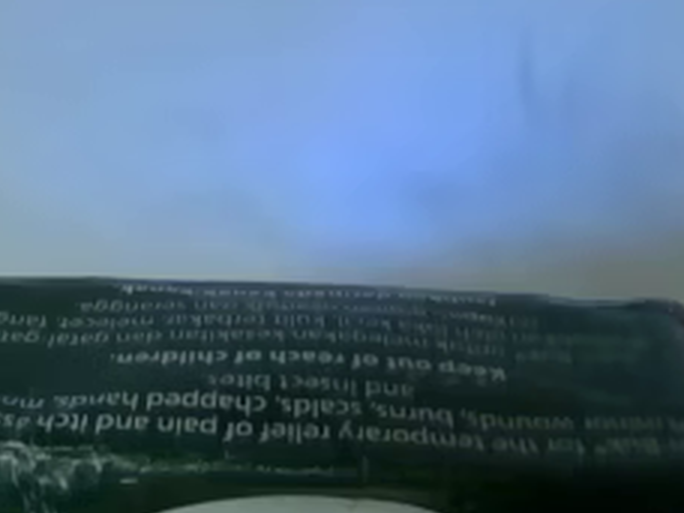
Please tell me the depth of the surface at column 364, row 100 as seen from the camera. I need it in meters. The camera is 0.203 meters from the surface at column 364, row 100.
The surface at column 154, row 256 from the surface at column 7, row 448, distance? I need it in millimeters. Approximately 178 millimeters.
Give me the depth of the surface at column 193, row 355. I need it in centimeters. It's about 7.3 centimeters away.
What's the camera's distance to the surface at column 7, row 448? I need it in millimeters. About 62 millimeters from the camera.
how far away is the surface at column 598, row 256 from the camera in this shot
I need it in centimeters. Depth: 22.7 centimeters.
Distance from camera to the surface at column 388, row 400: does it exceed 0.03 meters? Yep
